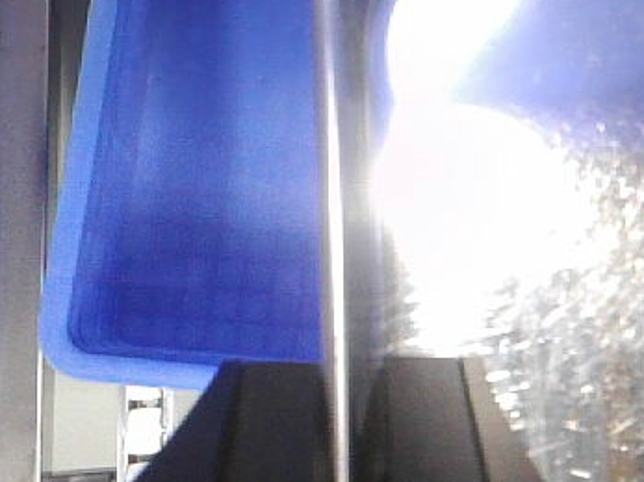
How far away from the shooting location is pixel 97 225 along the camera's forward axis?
1.517ft

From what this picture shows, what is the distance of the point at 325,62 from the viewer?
11.3 centimetres

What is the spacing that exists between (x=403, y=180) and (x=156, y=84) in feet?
1.617

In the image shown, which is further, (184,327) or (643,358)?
(184,327)

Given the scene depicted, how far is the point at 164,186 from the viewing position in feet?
2.034

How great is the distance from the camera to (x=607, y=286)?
0.163 meters

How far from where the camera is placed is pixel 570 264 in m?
0.162

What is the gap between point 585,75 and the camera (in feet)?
0.547

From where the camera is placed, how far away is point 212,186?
0.624m

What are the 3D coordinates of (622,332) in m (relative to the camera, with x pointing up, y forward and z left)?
(-0.016, 0.161, -0.052)

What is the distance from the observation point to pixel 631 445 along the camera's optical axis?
0.167 m

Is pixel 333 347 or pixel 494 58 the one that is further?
pixel 494 58

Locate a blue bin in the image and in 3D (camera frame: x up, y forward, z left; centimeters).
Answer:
(190, 121), at (8.3, 63.2, 9.2)

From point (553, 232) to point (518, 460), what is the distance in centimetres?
8.1

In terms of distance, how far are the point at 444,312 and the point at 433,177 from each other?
1.06 inches

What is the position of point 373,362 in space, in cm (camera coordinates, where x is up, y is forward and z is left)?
(-1.4, 10.6, -0.6)

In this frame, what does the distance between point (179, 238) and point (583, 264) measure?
1.550 feet

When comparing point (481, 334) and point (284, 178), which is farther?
point (284, 178)
